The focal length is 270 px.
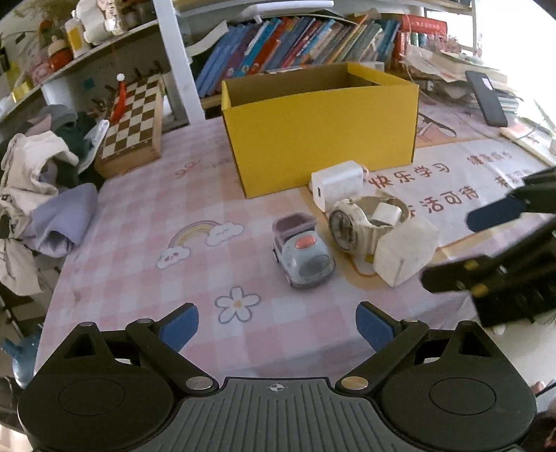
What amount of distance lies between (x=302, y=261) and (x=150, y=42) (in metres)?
0.89

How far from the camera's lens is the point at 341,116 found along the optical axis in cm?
27.5

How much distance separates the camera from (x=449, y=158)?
0.34 meters

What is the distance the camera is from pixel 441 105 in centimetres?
53.3

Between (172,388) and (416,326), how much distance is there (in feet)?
0.28

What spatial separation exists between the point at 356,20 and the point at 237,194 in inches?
26.47

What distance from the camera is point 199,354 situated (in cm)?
18.7

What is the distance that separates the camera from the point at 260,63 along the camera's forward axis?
61.8 centimetres

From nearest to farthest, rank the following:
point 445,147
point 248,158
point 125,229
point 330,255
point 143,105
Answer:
point 330,255 → point 248,158 → point 125,229 → point 445,147 → point 143,105

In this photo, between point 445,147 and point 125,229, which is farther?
point 445,147

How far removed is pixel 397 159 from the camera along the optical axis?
32.8cm

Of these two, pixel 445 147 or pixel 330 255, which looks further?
pixel 445 147

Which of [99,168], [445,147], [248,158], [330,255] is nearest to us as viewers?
[330,255]

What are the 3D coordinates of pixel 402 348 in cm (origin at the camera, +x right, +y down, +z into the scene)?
(3.9, 3.8, 7.0)

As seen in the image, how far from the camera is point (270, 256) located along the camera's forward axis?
25.3cm

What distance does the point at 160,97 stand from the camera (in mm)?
546

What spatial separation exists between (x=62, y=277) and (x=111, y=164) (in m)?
0.27

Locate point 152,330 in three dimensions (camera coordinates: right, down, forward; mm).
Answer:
(-49, 39, 88)

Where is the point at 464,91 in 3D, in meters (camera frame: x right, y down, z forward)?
(0.478, -0.357, 0.491)

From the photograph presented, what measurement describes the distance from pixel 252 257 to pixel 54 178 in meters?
0.44

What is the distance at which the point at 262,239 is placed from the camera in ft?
0.89

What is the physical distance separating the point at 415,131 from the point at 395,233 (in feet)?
0.63

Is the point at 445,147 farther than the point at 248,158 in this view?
Yes
